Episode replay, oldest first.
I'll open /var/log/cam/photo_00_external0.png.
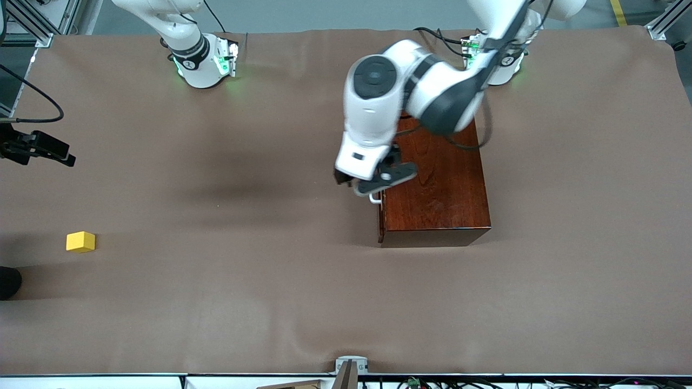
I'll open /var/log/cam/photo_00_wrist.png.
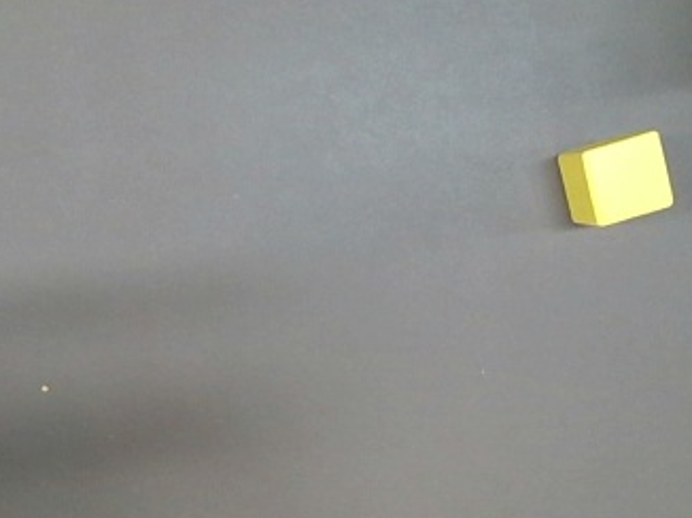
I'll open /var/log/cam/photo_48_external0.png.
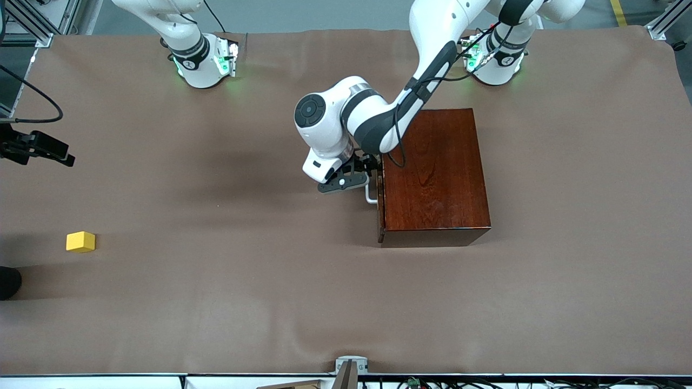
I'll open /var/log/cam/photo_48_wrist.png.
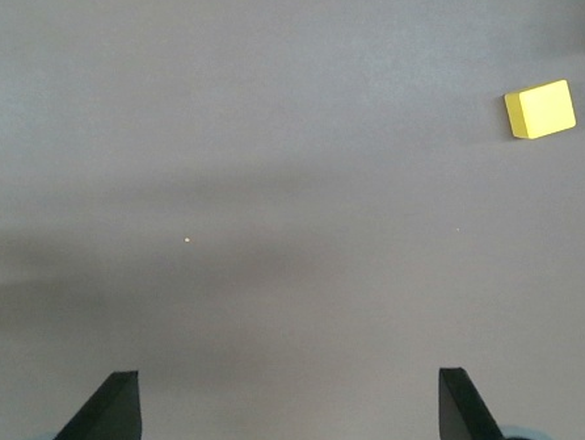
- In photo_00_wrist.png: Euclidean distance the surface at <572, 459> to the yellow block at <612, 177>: 20.5 cm.
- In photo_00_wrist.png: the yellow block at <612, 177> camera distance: 53.9 cm.
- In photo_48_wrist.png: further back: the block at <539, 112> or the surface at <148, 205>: The surface at <148, 205>.
